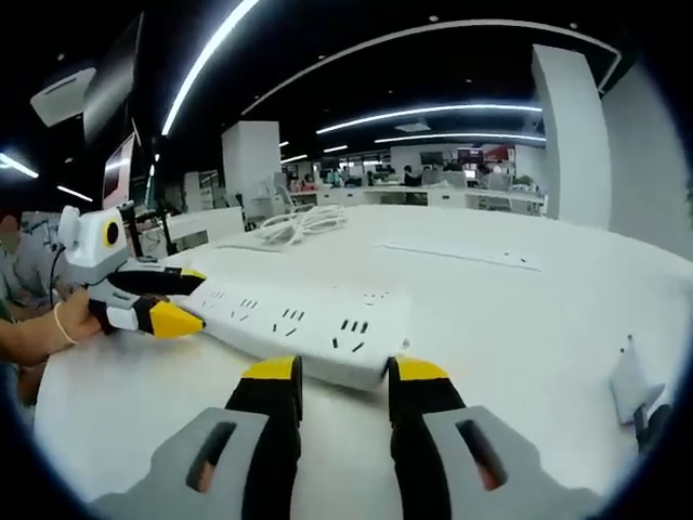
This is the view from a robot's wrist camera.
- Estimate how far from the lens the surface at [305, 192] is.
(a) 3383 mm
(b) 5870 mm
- a
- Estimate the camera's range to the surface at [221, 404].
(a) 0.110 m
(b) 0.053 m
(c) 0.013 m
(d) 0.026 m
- a
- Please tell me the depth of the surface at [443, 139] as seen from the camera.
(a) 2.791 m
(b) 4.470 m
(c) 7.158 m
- b
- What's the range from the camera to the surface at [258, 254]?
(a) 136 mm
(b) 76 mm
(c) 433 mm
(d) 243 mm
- c
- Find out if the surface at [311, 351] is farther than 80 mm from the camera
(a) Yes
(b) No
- a
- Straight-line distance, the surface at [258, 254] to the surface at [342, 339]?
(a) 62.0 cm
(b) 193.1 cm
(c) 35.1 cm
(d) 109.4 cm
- c
